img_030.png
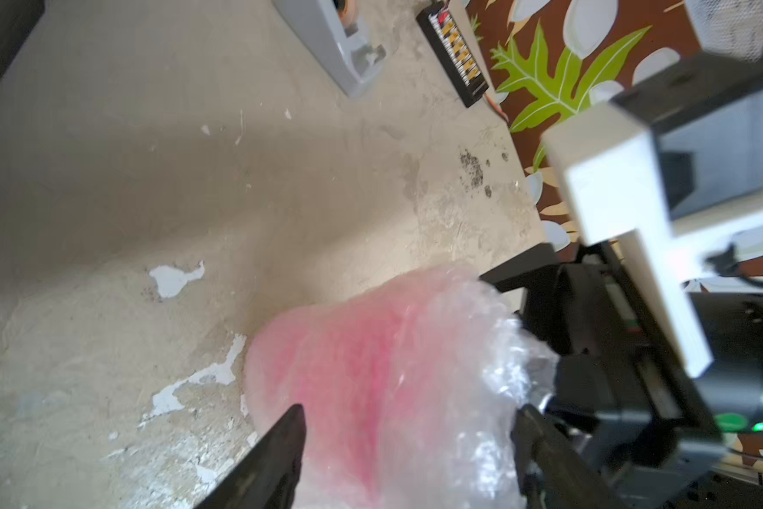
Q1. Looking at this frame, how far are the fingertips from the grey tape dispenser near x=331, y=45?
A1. Close to 32.4 cm.

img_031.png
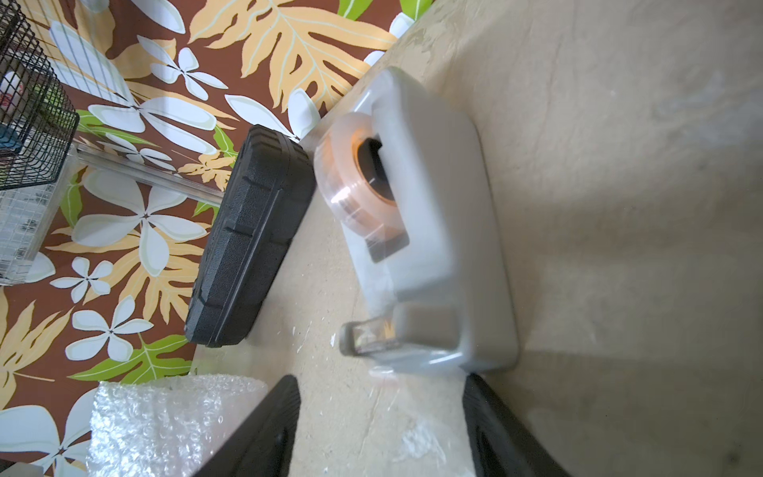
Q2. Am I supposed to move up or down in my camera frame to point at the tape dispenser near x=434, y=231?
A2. Up.

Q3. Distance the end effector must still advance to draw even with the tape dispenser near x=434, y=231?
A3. 1.8 cm ahead.

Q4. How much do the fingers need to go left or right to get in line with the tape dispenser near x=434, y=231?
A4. I'd say 1.7 cm to the right.

